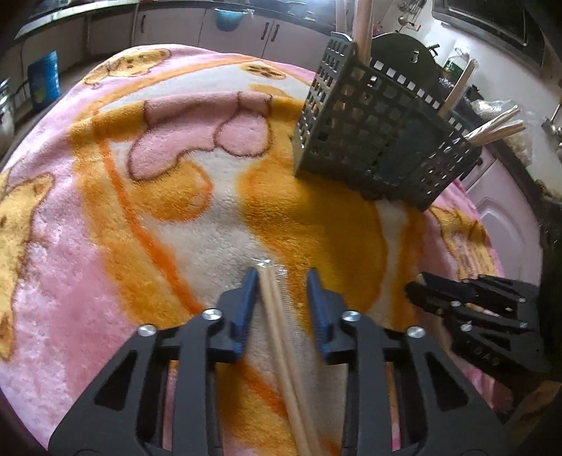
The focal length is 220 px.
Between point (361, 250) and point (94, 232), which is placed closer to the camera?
point (94, 232)

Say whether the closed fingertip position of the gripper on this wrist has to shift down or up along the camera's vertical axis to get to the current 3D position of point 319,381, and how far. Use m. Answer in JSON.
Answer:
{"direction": "down", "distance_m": 0.050}

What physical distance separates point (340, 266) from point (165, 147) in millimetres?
163

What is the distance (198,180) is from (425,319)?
208 mm

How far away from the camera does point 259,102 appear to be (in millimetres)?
223

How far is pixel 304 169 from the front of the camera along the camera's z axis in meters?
0.179

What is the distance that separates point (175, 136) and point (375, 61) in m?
0.200

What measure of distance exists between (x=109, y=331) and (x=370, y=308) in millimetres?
155

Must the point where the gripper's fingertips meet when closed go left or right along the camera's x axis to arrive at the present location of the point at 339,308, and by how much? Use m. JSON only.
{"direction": "right", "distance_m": 0.026}

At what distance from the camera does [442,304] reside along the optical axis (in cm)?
11.5

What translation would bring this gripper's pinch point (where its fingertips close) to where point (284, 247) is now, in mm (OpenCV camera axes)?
(3, -20, 4)

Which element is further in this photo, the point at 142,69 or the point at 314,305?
the point at 142,69

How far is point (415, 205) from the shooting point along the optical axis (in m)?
0.218

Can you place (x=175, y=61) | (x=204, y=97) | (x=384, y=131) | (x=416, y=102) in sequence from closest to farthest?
(x=416, y=102), (x=384, y=131), (x=204, y=97), (x=175, y=61)

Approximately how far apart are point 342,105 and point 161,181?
137 mm

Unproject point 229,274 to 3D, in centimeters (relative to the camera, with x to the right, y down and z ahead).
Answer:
(-2.8, 2.8, 11.4)

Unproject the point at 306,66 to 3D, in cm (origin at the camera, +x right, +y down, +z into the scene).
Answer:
(17.2, -103.2, 114.4)

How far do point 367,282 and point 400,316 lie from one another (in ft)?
0.129

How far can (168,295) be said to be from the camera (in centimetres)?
9.6

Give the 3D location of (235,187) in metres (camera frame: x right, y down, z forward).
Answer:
(-0.032, -0.026, 0.151)

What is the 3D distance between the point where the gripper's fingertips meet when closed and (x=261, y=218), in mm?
42

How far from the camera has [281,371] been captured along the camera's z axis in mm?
91

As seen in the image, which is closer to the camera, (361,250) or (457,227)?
(361,250)

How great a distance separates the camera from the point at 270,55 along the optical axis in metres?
1.045

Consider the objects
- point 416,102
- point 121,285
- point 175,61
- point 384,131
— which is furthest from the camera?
point 175,61

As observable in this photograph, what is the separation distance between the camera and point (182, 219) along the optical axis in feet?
0.404

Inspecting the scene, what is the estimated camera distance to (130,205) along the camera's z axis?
0.115 meters
